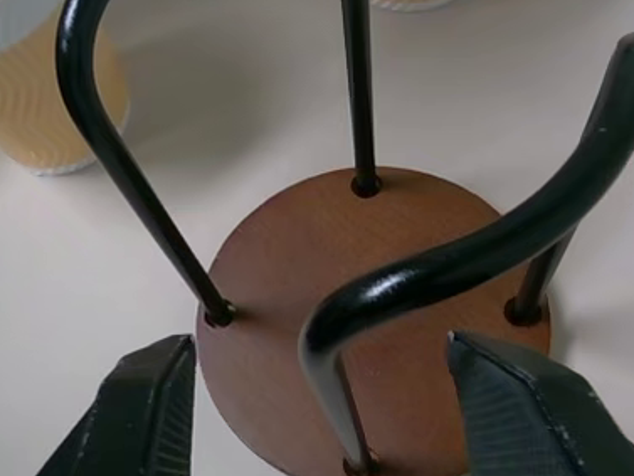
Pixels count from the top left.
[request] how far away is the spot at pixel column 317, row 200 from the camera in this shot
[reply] 23.1 centimetres
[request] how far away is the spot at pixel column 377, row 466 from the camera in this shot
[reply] 18.8 centimetres
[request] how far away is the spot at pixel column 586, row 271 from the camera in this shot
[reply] 21.3 centimetres
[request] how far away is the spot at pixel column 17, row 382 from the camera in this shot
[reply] 21.9 centimetres
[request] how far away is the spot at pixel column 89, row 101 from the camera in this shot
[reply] 11.7 centimetres
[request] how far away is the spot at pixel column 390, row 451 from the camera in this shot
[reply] 19.0 centimetres
